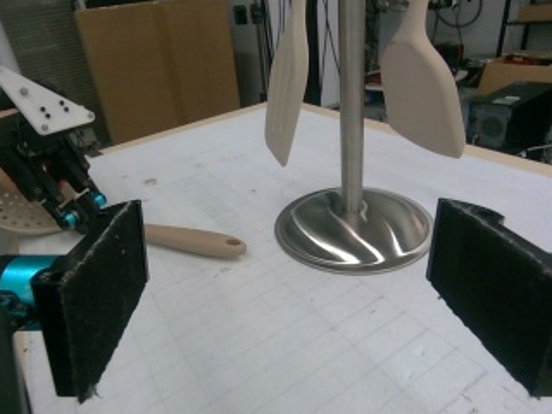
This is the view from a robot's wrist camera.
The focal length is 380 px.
Give me the depth of pixel <468, 188>. [millimetres] Reply in plain English.
=> From the lens, pixel <468, 188> is about 410 mm away.
Please report the distance between the lens and pixel <321, 354>. [millimetres] Reply in plain English.
=> Looking through the camera, pixel <321, 354> is about 245 mm away.
Compared to pixel <495, 242>, how much farther from the lens is pixel <373, 81>? [millimetres] Reply in plain English.
=> The difference in camera distance, pixel <373, 81> minus pixel <495, 242>, is 2789 mm.
Roughly how far is pixel <373, 81> from pixel <321, 354> in the actual scene? [millimetres] Reply in plain English.
=> The 3D distance between pixel <373, 81> and pixel <321, 354> comes to 2906 mm.
distance pixel <468, 188> and pixel <313, 28>
[millimetres] Reply in plain English.
=> The segment joining pixel <468, 188> and pixel <313, 28> has a length of 1258 mm.
